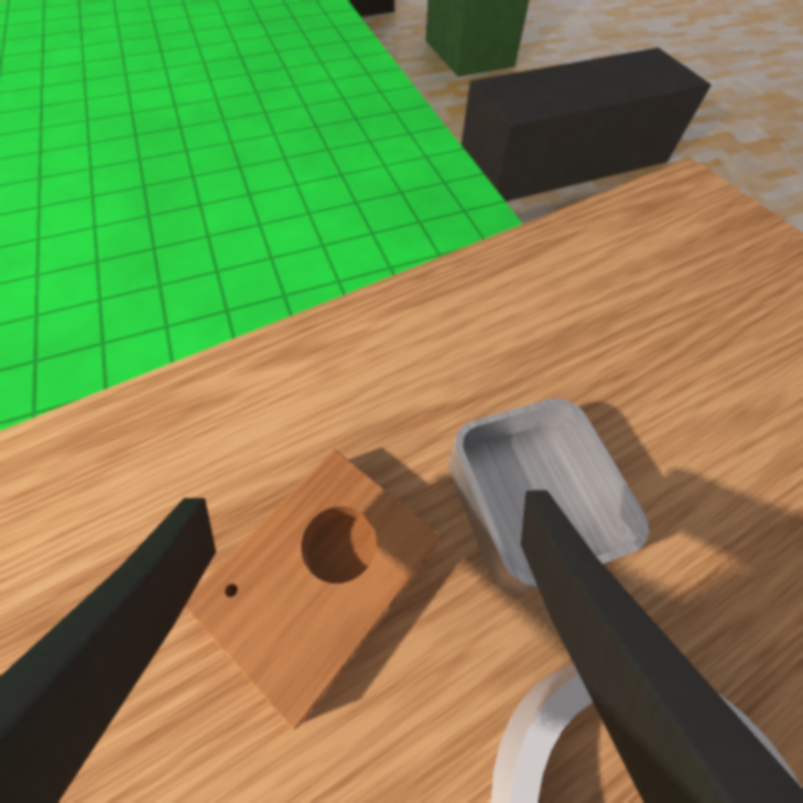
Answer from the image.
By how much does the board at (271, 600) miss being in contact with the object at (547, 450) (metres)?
0.017 metres.
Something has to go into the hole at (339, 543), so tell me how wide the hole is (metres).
0.029 metres.
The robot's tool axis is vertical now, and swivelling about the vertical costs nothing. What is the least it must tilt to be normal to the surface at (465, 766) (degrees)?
0°.
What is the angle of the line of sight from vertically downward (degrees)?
30°.
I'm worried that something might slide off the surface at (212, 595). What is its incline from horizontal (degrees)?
0°.
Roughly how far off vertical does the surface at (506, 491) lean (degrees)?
90°.
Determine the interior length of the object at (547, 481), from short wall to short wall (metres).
0.063 metres.
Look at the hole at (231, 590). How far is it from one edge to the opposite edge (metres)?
0.005 metres.
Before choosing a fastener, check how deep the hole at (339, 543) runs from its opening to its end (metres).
0.015 metres.
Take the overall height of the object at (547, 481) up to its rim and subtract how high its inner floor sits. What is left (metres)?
0.022 metres.
